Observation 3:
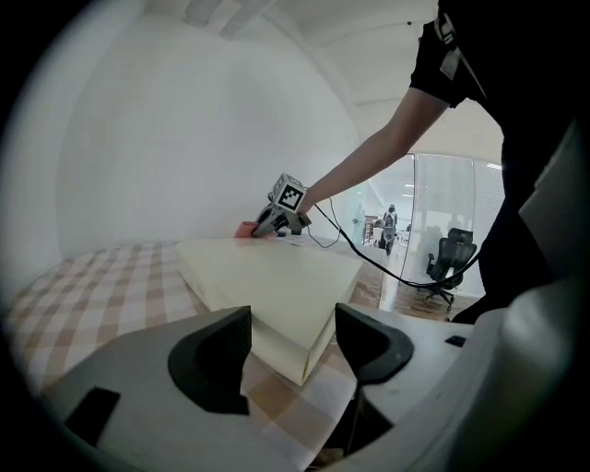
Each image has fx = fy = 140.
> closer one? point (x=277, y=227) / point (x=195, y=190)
point (x=277, y=227)
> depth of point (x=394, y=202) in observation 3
274.2 cm
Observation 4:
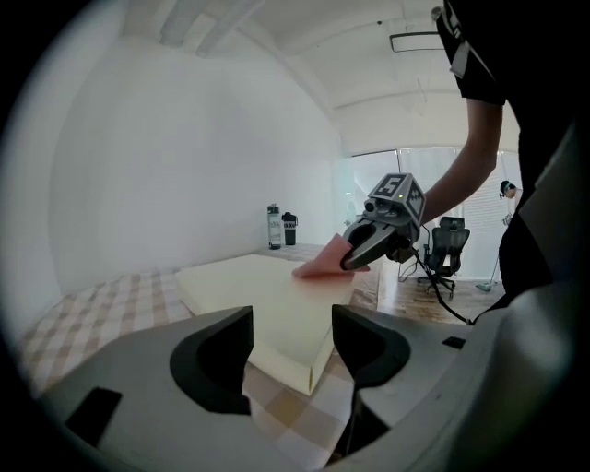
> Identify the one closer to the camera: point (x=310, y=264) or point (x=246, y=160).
point (x=310, y=264)
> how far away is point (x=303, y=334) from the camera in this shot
12.1 cm
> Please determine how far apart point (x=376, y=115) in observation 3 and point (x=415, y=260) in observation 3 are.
289.5 cm
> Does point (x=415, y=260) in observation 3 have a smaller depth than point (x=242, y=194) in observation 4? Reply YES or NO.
NO
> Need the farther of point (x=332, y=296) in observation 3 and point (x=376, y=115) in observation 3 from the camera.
point (x=376, y=115) in observation 3
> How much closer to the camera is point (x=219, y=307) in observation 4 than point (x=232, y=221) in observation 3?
48.0 cm
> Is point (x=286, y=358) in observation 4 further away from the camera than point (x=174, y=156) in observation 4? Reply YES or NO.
NO
